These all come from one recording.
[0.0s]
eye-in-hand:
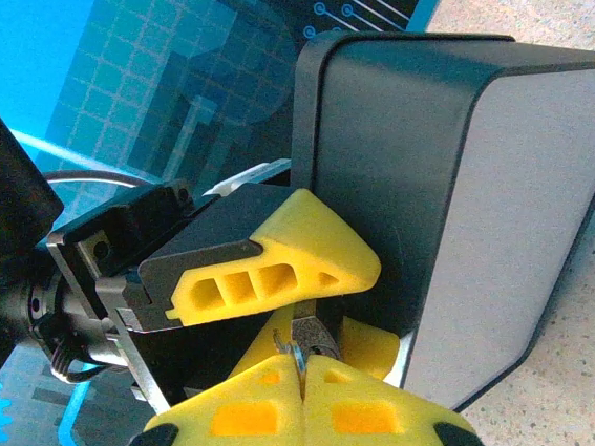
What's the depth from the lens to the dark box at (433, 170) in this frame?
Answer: 117mm
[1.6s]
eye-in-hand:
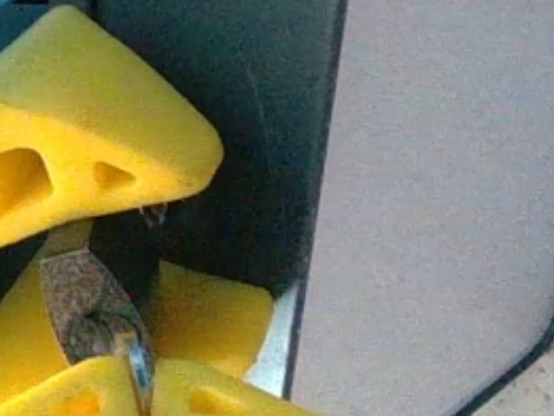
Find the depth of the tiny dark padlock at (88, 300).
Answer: 123mm
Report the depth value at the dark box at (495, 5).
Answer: 154mm
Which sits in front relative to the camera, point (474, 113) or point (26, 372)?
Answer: point (26, 372)
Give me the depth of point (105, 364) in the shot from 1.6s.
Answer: 89mm
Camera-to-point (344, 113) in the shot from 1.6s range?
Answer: 132mm
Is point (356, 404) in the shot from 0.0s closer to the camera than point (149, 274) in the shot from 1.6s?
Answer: yes
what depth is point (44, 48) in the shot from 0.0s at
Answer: 543mm
